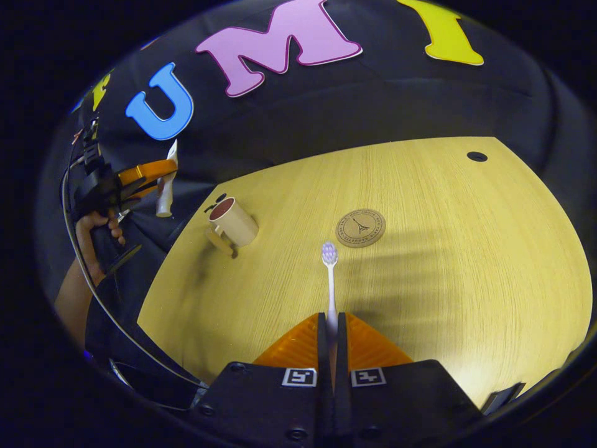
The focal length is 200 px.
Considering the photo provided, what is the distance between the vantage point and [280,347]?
89 mm

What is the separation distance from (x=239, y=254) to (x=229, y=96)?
48.7cm

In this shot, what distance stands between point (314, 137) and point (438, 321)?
0.584m

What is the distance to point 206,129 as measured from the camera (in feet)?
1.809

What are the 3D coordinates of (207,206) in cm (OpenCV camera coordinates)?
(-36.7, -7.9, 74.5)

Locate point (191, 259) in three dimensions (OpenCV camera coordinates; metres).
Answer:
(-0.314, 0.113, 0.519)

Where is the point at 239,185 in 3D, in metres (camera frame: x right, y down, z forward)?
(-0.225, -0.164, 0.728)

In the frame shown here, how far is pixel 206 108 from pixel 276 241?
0.510 m

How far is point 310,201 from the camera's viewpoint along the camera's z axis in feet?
1.513

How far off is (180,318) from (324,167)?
0.600 m

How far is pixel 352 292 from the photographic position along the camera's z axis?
0.263m

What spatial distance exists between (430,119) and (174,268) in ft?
2.948

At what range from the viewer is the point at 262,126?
0.534 meters

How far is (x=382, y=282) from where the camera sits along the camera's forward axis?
0.253m

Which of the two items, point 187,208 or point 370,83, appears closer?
point 370,83

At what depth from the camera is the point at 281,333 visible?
0.853ft

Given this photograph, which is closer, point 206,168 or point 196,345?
point 196,345

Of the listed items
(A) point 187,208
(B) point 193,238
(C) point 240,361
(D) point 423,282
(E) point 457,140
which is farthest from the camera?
(A) point 187,208

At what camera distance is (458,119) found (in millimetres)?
341

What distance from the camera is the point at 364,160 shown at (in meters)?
0.500

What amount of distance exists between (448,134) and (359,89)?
0.951 feet

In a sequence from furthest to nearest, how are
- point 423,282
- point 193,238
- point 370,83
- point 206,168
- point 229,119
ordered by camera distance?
point 206,168 → point 193,238 → point 229,119 → point 370,83 → point 423,282

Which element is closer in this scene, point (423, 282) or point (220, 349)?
point (423, 282)
